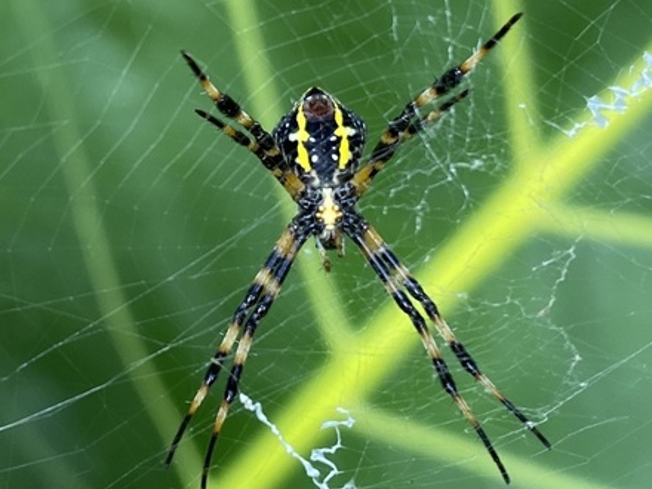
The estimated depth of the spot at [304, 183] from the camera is 0.112 meters.
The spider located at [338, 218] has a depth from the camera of 0.116 meters.
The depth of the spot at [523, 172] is 0.086 meters.
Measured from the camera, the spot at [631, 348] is 0.086 meters away.
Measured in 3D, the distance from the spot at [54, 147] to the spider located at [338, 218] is 0.029 meters.
